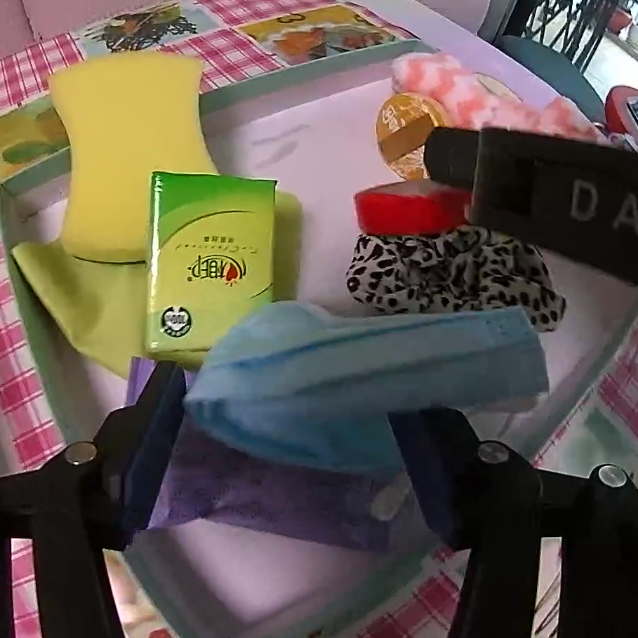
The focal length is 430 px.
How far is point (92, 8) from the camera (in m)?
0.395
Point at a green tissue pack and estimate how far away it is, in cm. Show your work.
Location: (212, 225)
Opposite edges: (148, 263), (272, 268)
Size in pixels = √((272 - 148)² + (268 - 263)²) = 124 px
Real size ≈ 4.5 cm
Depth = focal length × real size / size in pixels = 430 × 4.5 / 124 = 15.6 cm
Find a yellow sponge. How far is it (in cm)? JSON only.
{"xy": [126, 108], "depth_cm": 17.3}
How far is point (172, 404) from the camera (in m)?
0.102
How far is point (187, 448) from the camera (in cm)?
13.5
